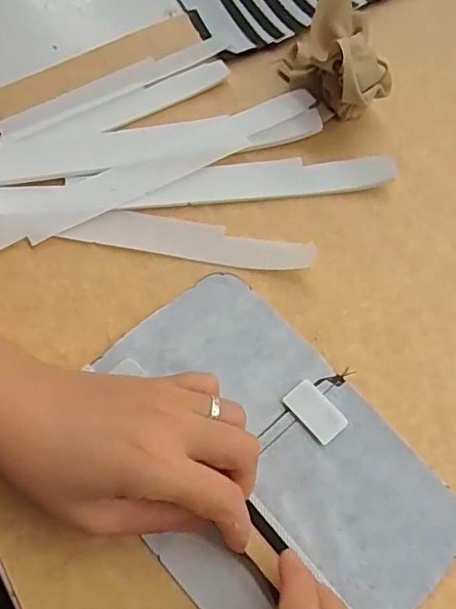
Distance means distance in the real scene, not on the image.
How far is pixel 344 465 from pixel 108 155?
0.764ft

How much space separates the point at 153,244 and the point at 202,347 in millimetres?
72

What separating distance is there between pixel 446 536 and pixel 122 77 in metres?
0.34

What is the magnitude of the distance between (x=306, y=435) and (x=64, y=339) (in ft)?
0.46

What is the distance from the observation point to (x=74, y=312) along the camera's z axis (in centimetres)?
29.5

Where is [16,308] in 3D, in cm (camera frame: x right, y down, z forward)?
(-11.9, 0.2, 29.5)

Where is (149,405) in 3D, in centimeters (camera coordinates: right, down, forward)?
(-3.4, 4.4, 22.7)

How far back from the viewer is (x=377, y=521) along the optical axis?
0.26 metres

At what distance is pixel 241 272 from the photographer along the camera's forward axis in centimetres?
31.0

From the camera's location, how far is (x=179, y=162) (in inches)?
13.16

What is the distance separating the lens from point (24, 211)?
1.043 feet

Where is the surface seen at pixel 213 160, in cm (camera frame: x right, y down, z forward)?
(-0.9, -9.1, 33.4)

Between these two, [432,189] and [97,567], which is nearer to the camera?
[97,567]

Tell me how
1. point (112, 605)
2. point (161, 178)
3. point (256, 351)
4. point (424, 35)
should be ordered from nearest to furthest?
1. point (112, 605)
2. point (256, 351)
3. point (161, 178)
4. point (424, 35)

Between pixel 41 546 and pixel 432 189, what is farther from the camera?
pixel 432 189

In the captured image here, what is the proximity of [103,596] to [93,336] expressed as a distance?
130 millimetres

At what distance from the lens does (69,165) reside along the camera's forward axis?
329mm

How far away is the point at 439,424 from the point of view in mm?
280

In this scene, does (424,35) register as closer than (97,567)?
No

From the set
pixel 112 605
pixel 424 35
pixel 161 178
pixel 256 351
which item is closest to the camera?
pixel 112 605

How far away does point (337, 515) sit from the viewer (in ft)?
0.85

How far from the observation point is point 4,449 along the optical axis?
8.44 inches

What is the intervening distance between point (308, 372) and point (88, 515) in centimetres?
13.4
